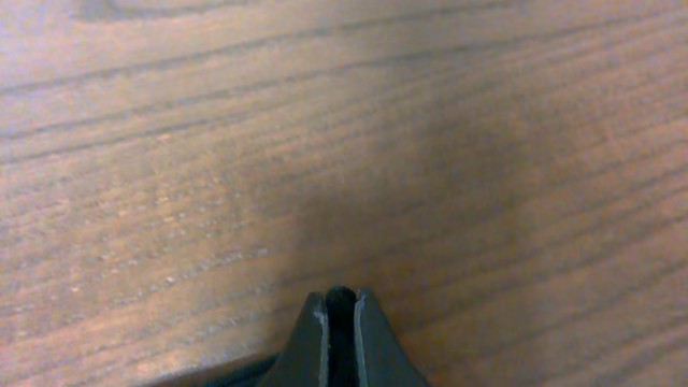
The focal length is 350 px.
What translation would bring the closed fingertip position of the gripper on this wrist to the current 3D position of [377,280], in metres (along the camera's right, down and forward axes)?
(0.011, -0.009, 0.009)

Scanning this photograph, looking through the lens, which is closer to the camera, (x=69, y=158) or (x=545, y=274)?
(x=545, y=274)

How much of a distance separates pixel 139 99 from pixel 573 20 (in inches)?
6.17

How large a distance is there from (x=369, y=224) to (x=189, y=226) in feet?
0.192

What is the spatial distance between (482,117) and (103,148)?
0.132 metres

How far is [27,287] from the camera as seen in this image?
0.376 feet

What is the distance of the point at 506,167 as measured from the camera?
10.8 cm

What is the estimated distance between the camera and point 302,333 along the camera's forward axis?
69 millimetres

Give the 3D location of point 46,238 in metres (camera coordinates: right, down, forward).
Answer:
(-0.101, 0.016, 0.118)

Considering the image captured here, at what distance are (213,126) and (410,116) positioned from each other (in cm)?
6.8

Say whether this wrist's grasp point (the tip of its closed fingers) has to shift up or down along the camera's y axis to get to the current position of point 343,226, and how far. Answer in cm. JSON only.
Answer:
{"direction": "up", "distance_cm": 2.4}

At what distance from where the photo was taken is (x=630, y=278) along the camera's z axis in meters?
0.096

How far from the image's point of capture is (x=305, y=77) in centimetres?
12.4

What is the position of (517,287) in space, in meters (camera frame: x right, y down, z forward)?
(0.050, 0.027, 0.099)

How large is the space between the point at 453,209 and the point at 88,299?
0.391 ft

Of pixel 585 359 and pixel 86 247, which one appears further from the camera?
pixel 86 247

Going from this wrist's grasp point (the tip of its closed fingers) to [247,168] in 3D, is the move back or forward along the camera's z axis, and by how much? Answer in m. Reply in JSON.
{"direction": "forward", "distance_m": 0.022}

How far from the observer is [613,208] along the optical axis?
0.333ft

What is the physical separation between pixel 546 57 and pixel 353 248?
91 mm

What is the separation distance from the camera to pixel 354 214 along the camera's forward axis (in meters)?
0.109

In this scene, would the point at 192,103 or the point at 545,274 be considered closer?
the point at 545,274

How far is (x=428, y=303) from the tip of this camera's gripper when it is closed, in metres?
0.026

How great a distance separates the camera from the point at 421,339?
0.098 meters

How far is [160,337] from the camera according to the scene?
0.106 meters

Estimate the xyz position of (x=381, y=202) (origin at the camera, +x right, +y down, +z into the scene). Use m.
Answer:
(0.013, 0.003, 0.109)
